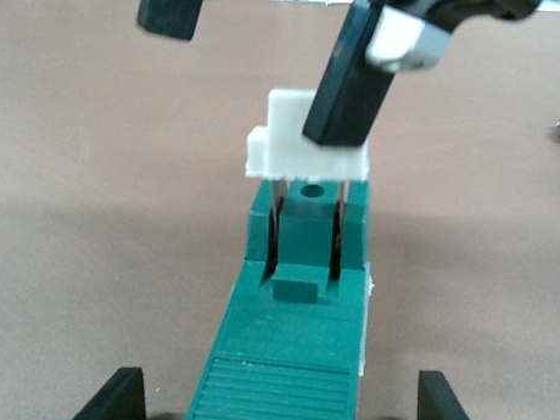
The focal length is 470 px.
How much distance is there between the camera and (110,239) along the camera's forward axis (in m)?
0.228

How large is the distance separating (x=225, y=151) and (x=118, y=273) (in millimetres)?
114

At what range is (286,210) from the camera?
159 millimetres

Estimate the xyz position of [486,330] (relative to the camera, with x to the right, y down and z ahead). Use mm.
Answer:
(80, 47, 176)

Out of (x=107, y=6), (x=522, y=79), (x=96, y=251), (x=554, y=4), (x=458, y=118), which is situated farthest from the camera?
(x=554, y=4)

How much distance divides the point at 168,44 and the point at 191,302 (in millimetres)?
362

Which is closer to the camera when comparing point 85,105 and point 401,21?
point 401,21

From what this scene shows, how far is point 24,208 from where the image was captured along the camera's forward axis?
0.249 meters

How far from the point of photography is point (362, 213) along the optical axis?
0.507 feet

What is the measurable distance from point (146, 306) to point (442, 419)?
0.121m

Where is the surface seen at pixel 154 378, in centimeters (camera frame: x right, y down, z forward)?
(-4.3, 5.8, 16.4)

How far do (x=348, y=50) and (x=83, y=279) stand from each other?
0.148 metres

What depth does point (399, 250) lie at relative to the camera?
0.709 feet

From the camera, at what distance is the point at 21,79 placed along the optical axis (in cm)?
40.3

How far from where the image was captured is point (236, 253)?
216 millimetres

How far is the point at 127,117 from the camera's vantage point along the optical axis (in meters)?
0.340

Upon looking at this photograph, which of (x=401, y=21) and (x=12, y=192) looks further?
(x=12, y=192)

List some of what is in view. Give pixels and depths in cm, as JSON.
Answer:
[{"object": "load switch", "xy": [290, 348], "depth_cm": 13.0}]
